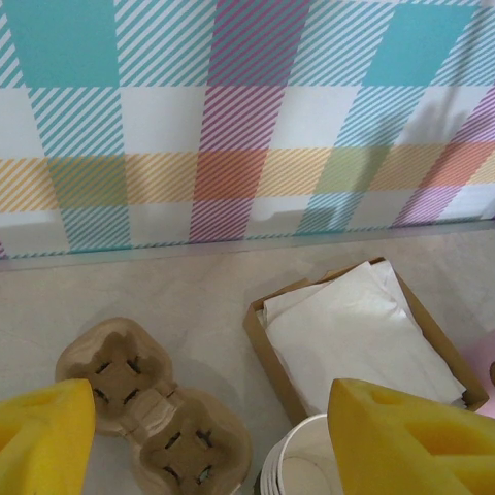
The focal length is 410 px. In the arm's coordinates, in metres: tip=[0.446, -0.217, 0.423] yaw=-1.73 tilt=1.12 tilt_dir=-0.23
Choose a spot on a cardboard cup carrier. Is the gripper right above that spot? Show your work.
Cardboard cup carrier: at (189, 442)
Spot straight below the gripper: below the image
Offset right in the image: about 0.030 m
Offset up in the image: about 0.072 m
Image right, in the arm's axes = (cos(yaw), sin(yaw)) = (cos(-1.73), sin(-1.73)) = (-0.159, -0.987)
Image up, in the arm's axes = (-sin(yaw), cos(yaw)) = (0.987, -0.159)
Move = offset right * image right + offset up * image up = 0.030 * (-0.159, -0.987) + 0.072 * (0.987, -0.159) = (0.066, -0.041) m
New position = tip + move = (0.446, -0.217) + (0.066, -0.041) = (0.512, -0.258) m
Length of the move = sqrt(0.066^2 + (-0.041)^2) = 0.078 m
Lined up (within 0.02 m)? 0.078 >= 0.02, so no
